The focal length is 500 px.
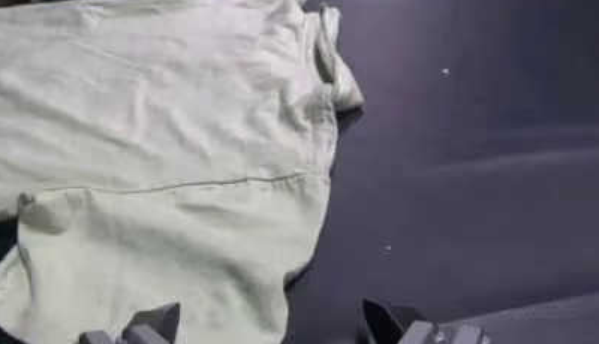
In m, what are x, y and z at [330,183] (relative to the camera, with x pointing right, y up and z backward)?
(0.019, -0.008, -0.322)

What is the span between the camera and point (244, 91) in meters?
0.419

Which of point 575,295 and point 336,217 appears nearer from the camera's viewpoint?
point 575,295

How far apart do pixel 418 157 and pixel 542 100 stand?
131mm

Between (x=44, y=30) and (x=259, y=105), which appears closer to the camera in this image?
(x=259, y=105)

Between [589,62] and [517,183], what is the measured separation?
0.674ft

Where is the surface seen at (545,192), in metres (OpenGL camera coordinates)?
(0.150, -0.013, -0.317)

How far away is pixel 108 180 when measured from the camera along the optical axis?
0.327 m

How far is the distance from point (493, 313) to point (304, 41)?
1.073 feet

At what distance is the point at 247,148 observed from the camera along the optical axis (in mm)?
351

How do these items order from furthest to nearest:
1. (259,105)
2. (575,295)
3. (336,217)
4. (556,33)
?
(556,33) → (259,105) → (336,217) → (575,295)

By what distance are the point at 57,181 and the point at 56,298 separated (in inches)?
4.29

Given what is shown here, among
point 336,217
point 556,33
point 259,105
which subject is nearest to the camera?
point 336,217

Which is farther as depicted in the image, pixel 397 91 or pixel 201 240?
pixel 397 91

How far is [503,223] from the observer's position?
294 millimetres

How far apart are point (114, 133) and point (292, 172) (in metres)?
0.147

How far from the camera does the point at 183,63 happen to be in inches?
18.25

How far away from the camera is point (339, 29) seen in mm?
532

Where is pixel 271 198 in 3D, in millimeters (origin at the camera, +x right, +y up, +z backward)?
(-18, -17, -310)

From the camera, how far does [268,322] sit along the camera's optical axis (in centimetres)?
23.4

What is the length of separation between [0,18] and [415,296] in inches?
23.17

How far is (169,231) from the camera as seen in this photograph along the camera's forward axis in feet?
0.908

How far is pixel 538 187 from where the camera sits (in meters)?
0.321
